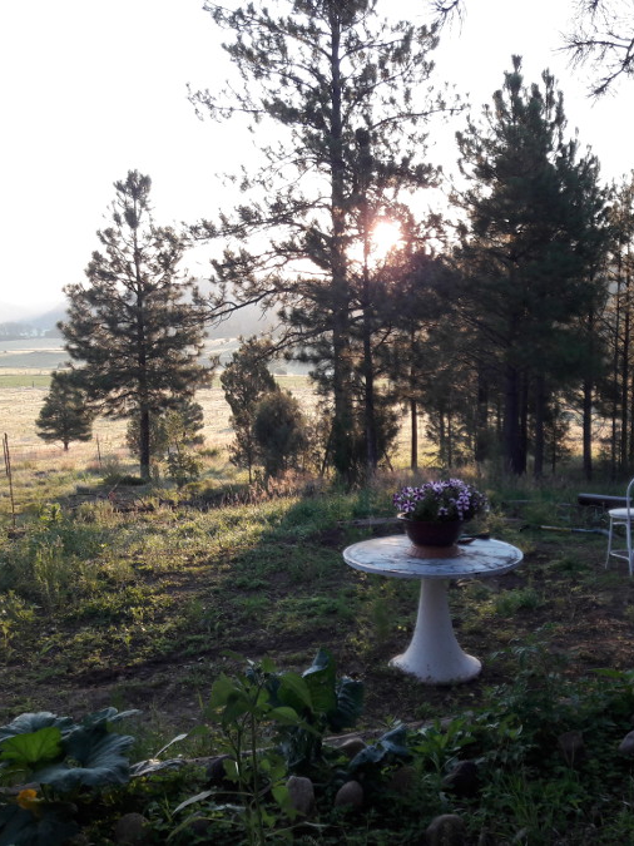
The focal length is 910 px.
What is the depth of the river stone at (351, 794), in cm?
374.6
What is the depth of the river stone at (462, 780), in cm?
386.2
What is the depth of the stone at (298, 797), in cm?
376.5
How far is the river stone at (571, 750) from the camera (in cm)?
415.4
